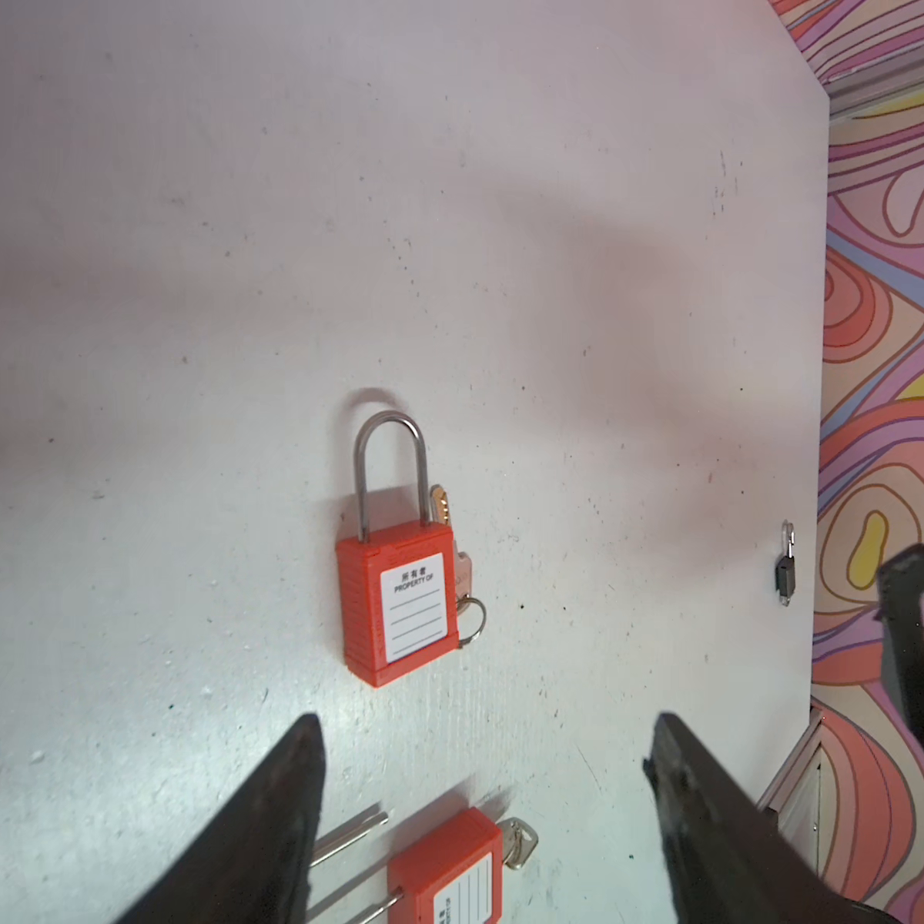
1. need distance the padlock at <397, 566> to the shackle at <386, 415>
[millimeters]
Around 52mm
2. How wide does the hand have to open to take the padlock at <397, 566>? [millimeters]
Around 42mm
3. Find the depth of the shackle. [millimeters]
Around 193mm
